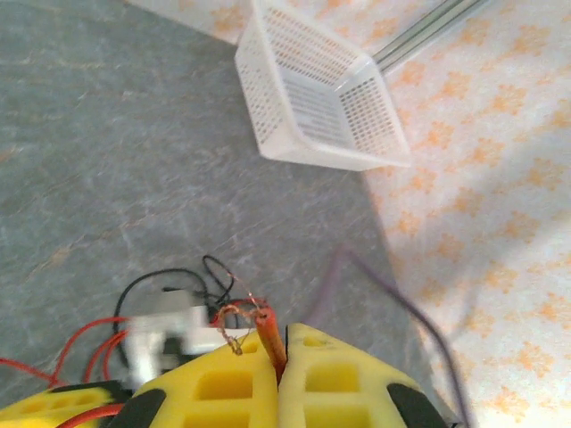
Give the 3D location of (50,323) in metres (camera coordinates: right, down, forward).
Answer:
(-0.190, 0.089, 0.286)

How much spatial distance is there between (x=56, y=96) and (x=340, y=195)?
1.506 ft

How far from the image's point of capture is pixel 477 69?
62.9 centimetres

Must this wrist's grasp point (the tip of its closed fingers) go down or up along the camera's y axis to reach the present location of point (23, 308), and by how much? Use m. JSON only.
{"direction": "down", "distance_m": 0.040}

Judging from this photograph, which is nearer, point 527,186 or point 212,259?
point 212,259

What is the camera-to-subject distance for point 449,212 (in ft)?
2.204

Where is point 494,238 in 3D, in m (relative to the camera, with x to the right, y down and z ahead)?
(0.378, 0.042, 0.617)

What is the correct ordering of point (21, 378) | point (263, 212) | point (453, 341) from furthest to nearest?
point (453, 341)
point (263, 212)
point (21, 378)

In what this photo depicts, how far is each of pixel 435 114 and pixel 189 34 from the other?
1.561ft

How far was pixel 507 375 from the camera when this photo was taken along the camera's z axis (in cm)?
60.7

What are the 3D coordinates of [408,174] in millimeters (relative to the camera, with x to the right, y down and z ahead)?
(264, -84, 729)

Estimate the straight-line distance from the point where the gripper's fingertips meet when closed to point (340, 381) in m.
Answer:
0.024

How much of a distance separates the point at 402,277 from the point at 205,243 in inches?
19.07

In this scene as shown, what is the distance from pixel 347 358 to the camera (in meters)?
0.072

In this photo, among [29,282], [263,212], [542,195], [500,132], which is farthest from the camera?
[500,132]

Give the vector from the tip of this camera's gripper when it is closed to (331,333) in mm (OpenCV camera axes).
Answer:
(72, 137, 414)

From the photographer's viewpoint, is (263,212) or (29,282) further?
(263,212)

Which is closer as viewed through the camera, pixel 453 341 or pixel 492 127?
pixel 492 127

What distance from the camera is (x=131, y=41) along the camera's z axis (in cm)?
44.7

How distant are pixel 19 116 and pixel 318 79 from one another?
54.7 centimetres

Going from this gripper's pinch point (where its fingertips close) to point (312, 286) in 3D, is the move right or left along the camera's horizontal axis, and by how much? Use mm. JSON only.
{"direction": "right", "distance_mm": 45}

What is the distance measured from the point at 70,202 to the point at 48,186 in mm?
23

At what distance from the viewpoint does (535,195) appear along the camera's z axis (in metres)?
0.574

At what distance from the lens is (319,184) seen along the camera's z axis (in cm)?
62.0

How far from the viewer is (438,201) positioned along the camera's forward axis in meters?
0.685

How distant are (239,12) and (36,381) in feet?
1.752

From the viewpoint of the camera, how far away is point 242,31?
57.6 cm
